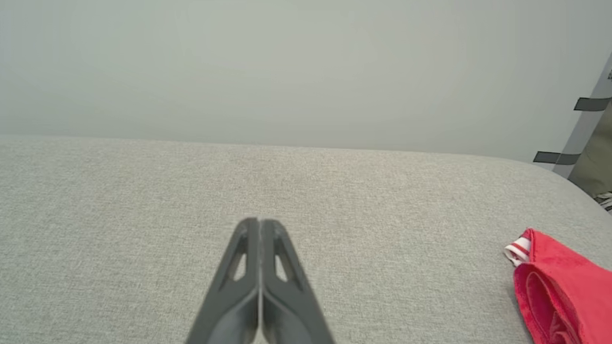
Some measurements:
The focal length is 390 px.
Would you say point (551, 310) lies more than 100 millimeters from where the camera is? Answer in JSON.
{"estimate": true}
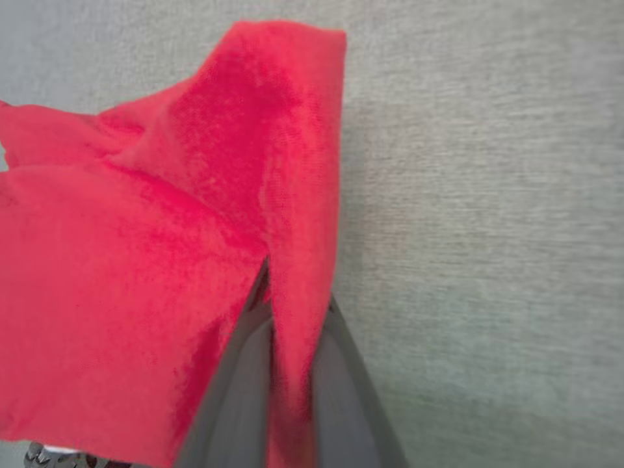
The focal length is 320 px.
Would you say point (375, 166) lies more than 80 millimeters from where the camera is? Answer in JSON.
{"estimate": true}
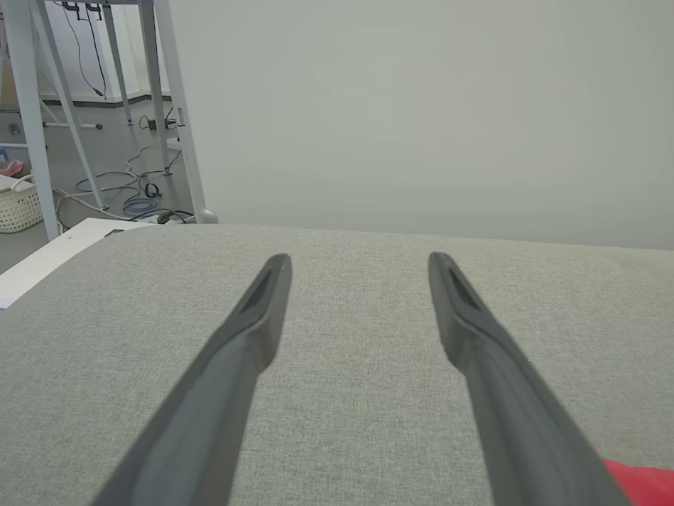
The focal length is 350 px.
Would you say point (512, 133) lies more than 1000 millimeters from where the camera is? Answer in JSON.
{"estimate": false}
